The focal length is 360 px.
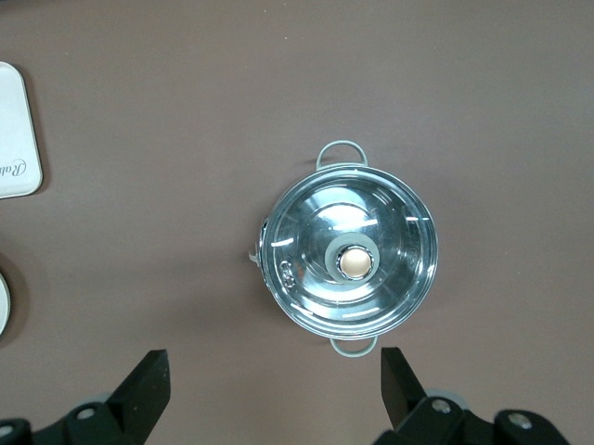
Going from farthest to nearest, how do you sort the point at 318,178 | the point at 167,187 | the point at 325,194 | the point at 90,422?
the point at 167,187, the point at 325,194, the point at 318,178, the point at 90,422

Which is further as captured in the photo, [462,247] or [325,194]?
[462,247]

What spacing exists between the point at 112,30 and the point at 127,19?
0.031 meters

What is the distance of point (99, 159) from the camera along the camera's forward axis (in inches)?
23.91

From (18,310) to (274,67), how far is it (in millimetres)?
615

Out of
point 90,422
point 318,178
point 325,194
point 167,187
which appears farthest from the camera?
point 167,187

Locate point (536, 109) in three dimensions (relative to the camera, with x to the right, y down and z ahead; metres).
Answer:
(0.399, -0.192, 0.598)

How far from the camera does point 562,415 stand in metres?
0.642

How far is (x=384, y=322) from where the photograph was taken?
50.8 cm

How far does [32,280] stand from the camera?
62.5cm

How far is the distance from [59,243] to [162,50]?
375 mm

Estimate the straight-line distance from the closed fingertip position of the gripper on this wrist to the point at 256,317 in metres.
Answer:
0.481

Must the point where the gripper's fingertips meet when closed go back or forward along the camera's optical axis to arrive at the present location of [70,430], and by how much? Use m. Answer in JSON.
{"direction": "back", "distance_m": 0.067}

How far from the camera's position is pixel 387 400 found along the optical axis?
135mm

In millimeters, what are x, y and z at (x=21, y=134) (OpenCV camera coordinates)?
(-467, -150, 598)

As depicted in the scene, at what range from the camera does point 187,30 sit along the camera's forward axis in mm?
589

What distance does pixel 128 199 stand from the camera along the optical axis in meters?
0.613

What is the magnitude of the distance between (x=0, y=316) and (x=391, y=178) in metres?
0.684

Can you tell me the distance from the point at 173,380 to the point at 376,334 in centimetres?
38.2

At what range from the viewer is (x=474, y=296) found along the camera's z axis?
0.625 metres

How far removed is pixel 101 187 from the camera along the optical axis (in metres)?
0.611

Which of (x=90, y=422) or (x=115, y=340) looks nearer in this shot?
(x=90, y=422)

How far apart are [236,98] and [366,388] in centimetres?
55.5

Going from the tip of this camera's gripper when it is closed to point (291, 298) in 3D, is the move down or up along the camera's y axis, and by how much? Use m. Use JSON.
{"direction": "down", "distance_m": 0.048}

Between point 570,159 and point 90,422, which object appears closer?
point 90,422

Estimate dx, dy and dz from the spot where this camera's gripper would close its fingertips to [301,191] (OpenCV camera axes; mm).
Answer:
(13, -105, 342)

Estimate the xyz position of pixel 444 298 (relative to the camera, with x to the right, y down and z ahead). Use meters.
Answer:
(0.253, 0.130, 0.625)
